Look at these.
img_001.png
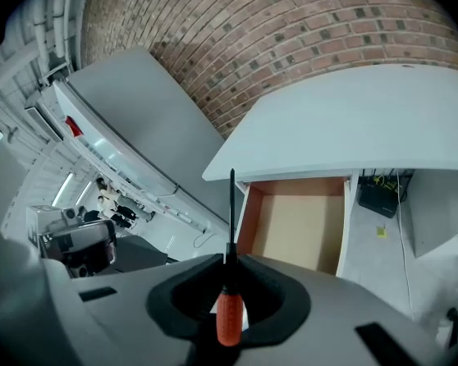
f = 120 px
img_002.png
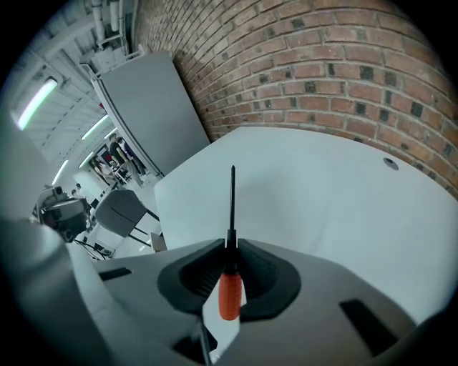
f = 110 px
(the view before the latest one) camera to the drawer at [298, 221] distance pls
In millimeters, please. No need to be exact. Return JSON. {"estimate_mm": 347}
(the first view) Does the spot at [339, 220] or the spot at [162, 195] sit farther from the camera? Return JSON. {"estimate": "spot at [162, 195]"}
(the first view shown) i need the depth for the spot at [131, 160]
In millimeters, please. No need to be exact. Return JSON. {"estimate_mm": 474}
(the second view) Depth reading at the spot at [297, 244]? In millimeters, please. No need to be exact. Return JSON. {"estimate_mm": 140}
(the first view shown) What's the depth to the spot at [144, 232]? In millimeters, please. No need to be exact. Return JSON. {"estimate_mm": 2551}
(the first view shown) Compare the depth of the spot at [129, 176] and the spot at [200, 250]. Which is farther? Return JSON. {"estimate": "spot at [200, 250]"}
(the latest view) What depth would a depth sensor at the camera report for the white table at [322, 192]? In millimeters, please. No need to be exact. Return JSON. {"estimate_mm": 180}
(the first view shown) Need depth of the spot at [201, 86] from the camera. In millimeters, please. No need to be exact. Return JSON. {"estimate_mm": 692}
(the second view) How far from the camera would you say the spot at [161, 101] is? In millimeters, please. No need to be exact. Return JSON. {"estimate_mm": 561}
